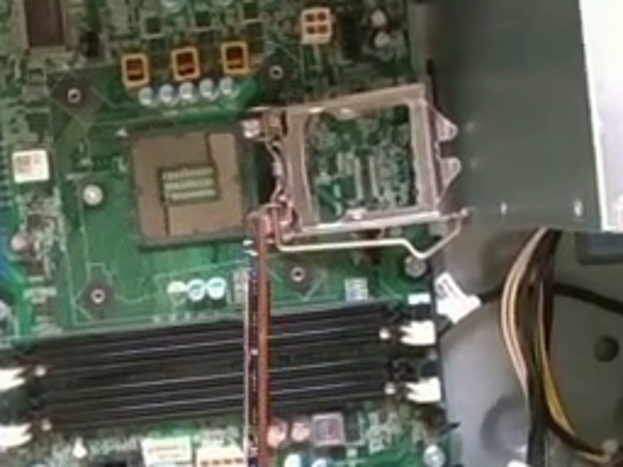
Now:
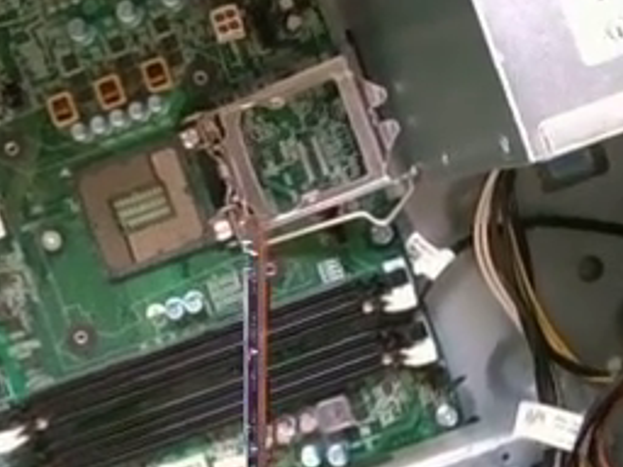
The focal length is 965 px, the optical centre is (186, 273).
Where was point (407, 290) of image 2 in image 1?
[427, 326]
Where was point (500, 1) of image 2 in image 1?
[612, 68]
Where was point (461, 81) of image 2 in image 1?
[547, 136]
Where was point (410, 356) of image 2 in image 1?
[413, 391]
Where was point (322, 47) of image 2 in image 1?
[401, 71]
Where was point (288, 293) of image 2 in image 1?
[310, 301]
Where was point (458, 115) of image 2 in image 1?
[533, 168]
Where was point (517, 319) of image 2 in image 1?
[524, 380]
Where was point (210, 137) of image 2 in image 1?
[272, 132]
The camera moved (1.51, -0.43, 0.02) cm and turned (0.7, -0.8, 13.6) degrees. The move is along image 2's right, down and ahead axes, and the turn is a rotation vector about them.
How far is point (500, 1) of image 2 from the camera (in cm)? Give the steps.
Same point in image 1: (612, 68)
Lens distortion: small
Corrected for the turn = (612, 68) rotated by (-0.7, 0.8, -13.6) degrees = (568, -17)
Disparity in x = 568 - 500 = 68 px
Pixels from centre = 568 - 186 = 382 px
Depth = (focal length * move right - pixels from centre * move ahead) / disparity = (965 * 1.51 - 382 * 0.02) / 68 = (1457.15 - 7.64) / 68 = 1449.51 / 68 = 21.3 cm
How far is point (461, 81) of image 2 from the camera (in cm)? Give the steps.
Same point in image 1: (547, 136)
Lens distortion: small
Corrected for the turn = (547, 136) rotated by (-0.7, 0.8, -13.6) degrees = (520, 64)
Disparity in x = 520 - 461 = 59 px
Pixels from centre = 520 - 186 = 334 px
Depth = (focal length * move right - pixels from centre * move ahead) / disparity = (965 * 1.51 - 334 * 0.02) / 59 = (1457.15 - 6.68) / 59 = 1450.47 / 59 = 24.6 cm
